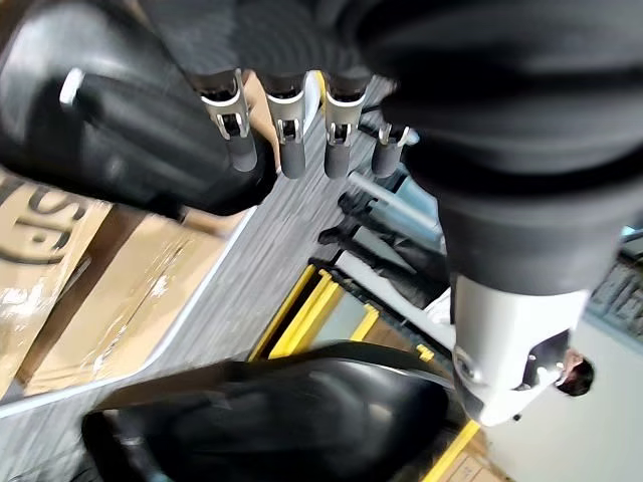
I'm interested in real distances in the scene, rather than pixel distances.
The straight-line distance between point (243, 19) and point (298, 59) is 0.6 in.
The distance from the camera to point (524, 286) is 2.9 in.
Of point (523, 160) and point (298, 59), the one sitting further away is point (298, 59).
From point (523, 160) to point (425, 41) it is 1.0 in.
Comparing point (466, 219) with point (425, 41), the nearer to the camera is point (425, 41).
The scene depth at point (344, 50) is 2.7 in.
In this image, the depth of point (243, 19) is roughly 2.7 in.
The vector from point (524, 286) to point (344, 50) has a length of 2.7 in.
